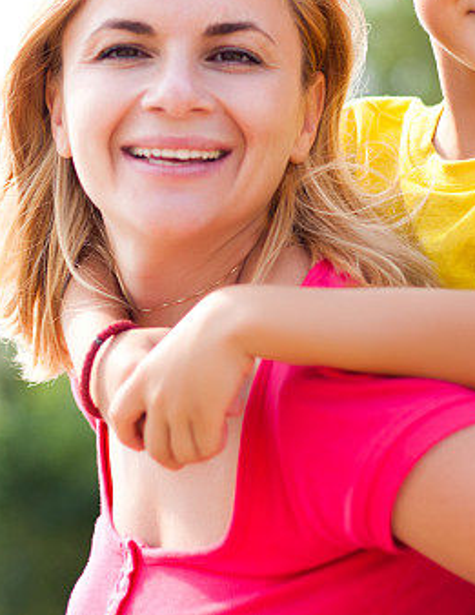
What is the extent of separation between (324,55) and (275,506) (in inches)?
26.4

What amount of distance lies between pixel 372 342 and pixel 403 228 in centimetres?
49

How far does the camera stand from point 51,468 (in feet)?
52.4

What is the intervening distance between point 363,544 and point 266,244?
489 mm

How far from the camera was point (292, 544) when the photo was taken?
6.14ft

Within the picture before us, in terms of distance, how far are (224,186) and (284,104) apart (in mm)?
137

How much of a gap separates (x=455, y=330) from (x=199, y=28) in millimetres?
534

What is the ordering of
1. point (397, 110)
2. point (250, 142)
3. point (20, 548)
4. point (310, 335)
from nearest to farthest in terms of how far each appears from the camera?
point (310, 335) < point (250, 142) < point (397, 110) < point (20, 548)

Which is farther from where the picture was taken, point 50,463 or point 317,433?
point 50,463

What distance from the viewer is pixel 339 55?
2.21 metres

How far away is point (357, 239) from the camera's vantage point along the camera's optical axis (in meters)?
2.07

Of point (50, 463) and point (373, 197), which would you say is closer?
point (373, 197)

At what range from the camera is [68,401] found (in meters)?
16.7

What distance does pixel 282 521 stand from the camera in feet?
6.12

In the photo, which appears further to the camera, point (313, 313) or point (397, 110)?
point (397, 110)

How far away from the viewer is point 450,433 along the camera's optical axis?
5.46 ft

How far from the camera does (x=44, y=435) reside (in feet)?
52.6

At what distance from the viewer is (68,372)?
239cm

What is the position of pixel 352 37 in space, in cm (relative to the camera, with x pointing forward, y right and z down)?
(220, 16, -37)

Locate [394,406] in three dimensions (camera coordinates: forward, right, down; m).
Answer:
(1.71, 0.16, 0.10)

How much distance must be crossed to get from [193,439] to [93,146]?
1.63 feet

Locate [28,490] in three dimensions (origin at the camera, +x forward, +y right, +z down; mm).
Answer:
(16087, -2054, 1783)

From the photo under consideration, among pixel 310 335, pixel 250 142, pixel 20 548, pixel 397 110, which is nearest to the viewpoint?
pixel 310 335
